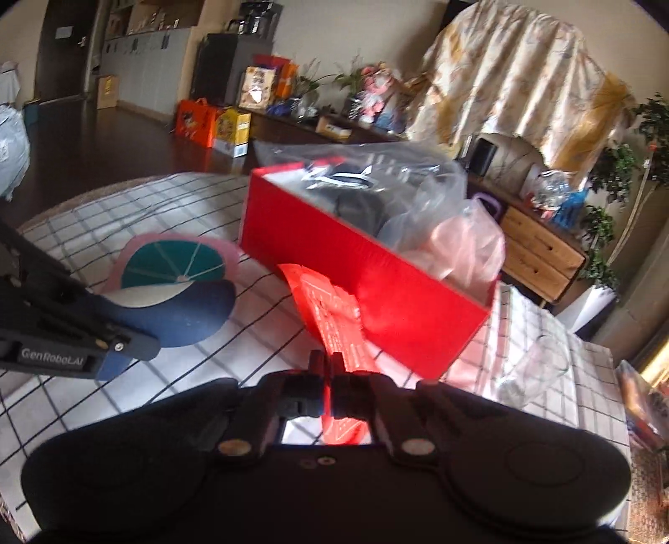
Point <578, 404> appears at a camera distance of 31.6 centimetres.
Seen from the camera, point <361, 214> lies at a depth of 33.6 centimetres.
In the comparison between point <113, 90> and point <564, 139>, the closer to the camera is point <564, 139>.
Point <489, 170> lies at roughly 158.6 centimetres from the camera.
